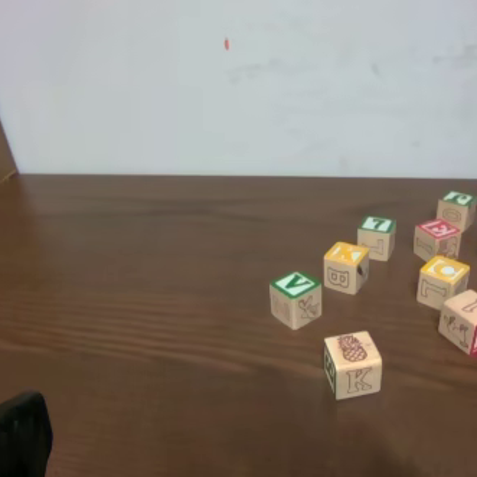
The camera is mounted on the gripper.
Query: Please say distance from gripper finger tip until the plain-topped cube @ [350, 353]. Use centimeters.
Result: 21.0 centimeters.
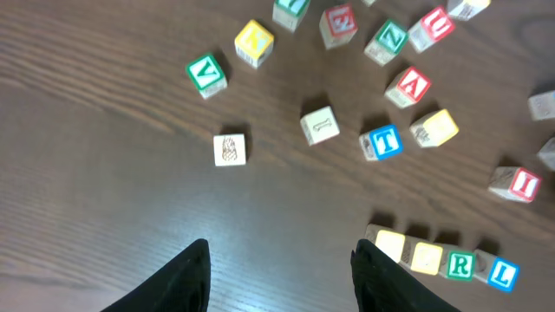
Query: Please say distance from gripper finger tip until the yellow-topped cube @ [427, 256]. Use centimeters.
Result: 26.7 centimeters.
